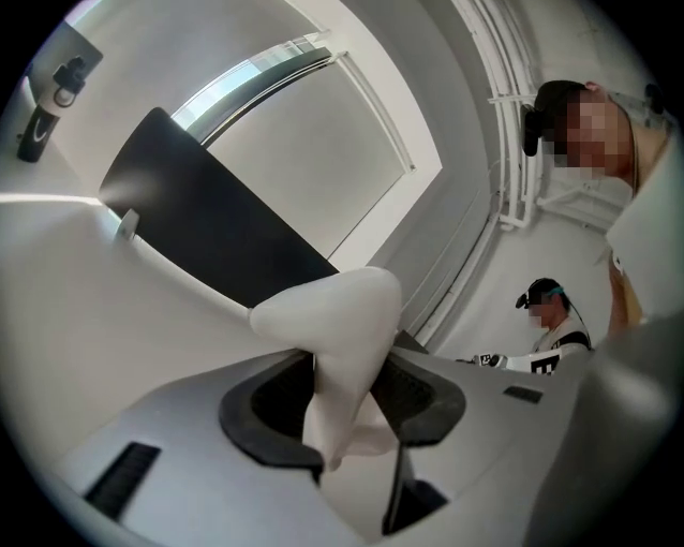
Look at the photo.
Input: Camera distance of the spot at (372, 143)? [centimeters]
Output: 66.1 cm.
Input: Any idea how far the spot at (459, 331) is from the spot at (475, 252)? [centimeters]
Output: 87.8 cm.
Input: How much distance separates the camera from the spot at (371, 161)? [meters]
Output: 0.701 m.
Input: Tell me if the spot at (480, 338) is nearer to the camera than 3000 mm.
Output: Yes.
